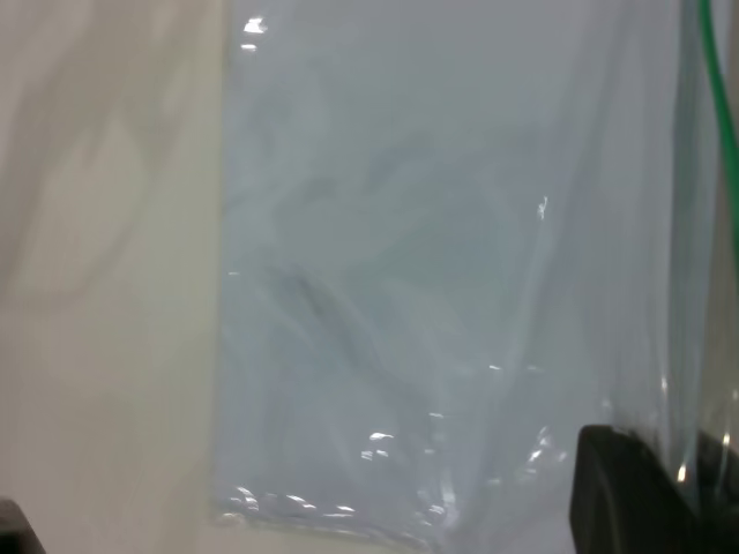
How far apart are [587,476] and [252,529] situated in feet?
0.579

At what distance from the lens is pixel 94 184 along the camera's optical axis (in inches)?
14.60

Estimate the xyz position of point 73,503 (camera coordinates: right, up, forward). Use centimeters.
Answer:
(-14.5, -11.1, 35.5)

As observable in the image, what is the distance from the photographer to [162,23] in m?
0.333

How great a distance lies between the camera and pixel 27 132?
43.6 centimetres

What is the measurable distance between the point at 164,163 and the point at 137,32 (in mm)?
76

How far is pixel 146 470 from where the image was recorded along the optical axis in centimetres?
31.5

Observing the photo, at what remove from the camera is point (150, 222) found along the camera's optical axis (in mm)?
329

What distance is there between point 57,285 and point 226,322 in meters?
0.155

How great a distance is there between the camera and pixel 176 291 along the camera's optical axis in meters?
0.312

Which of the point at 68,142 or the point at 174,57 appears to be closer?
the point at 174,57

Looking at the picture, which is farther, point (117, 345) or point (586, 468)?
point (117, 345)

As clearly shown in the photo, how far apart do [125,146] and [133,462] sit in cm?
15.3

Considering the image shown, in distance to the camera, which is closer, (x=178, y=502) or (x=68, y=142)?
(x=178, y=502)

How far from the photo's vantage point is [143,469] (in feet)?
1.038

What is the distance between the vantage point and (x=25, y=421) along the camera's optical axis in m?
0.400

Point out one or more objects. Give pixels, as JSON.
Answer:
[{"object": "zipper", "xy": [718, 103]}]

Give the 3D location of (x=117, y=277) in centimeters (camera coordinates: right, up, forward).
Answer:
(-12.1, 0.3, 34.7)
